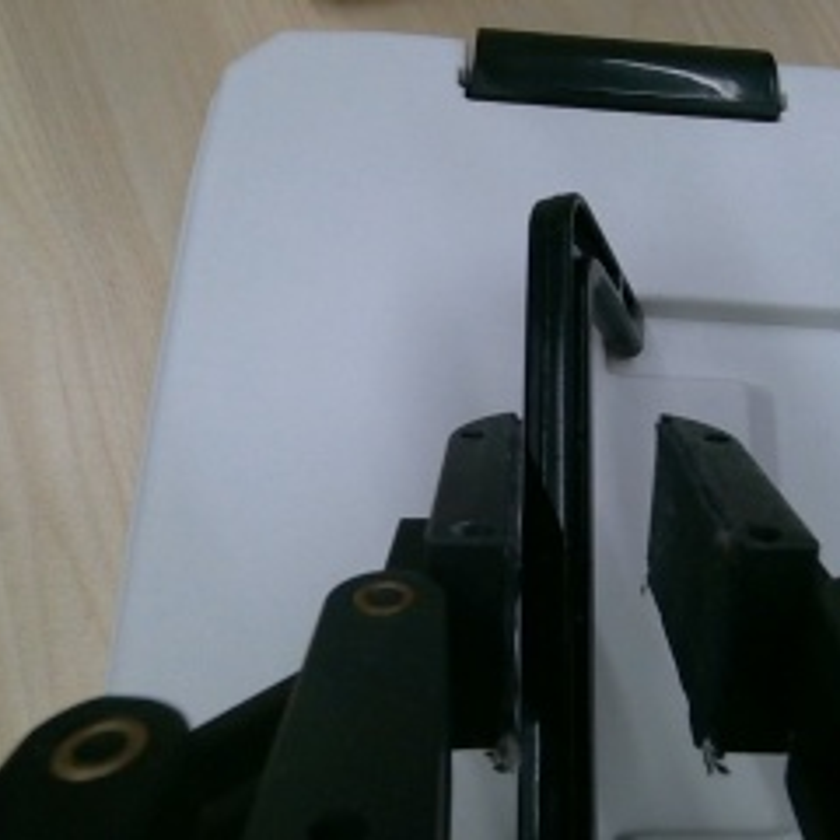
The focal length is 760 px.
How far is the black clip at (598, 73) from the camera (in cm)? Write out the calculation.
Real size ~ 6.7 cm
Opposite edges: (468, 63), (778, 87)
Apparent size = sqrt((778 - 468)**2 + (87 - 63)**2) = 311 px
Depth = focal length * real size / apparent size = 760 * 6.7 / 311 = 16.4 cm
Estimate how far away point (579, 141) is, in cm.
15.6
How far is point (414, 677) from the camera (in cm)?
5.9
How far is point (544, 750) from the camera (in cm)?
7.9
